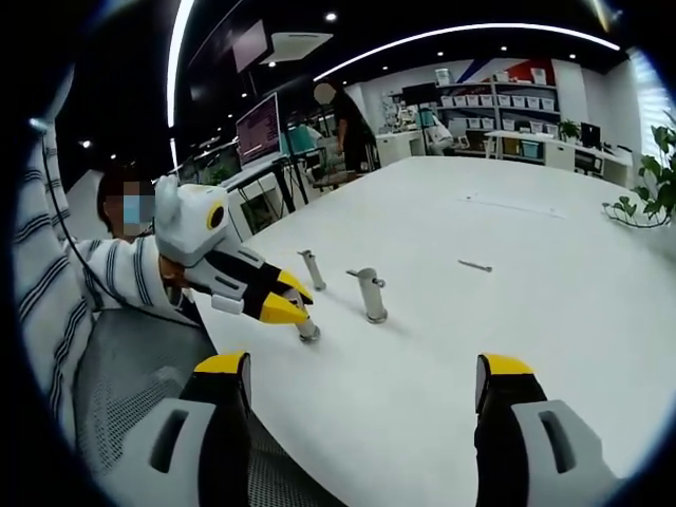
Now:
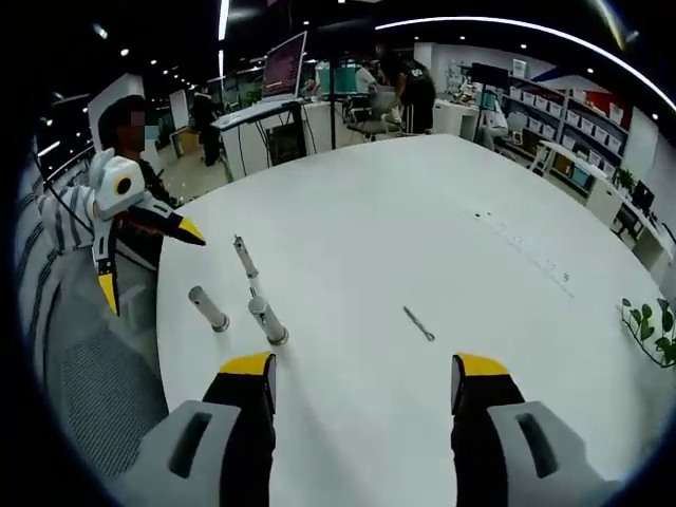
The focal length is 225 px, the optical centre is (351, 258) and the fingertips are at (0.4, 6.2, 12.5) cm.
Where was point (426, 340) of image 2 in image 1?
[486, 271]
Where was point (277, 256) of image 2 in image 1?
[332, 271]
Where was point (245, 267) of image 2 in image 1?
[313, 281]
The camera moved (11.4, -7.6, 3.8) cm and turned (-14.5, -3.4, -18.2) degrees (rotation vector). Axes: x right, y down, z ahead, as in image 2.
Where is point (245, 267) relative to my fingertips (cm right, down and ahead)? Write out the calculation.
Match in image 1: (313, 281)
Lens distortion: too large to triangulate
Depth ≈ 27.9 cm
Right of the camera ≈ -14.3 cm
Down from the camera ≈ 1.2 cm
Offset = (right, down, depth) − fingertips = (-14.3, 1.2, 27.9) − (0.4, 6.2, 12.5) = (-14.7, -5.0, 15.4) cm
Between the fingers? no
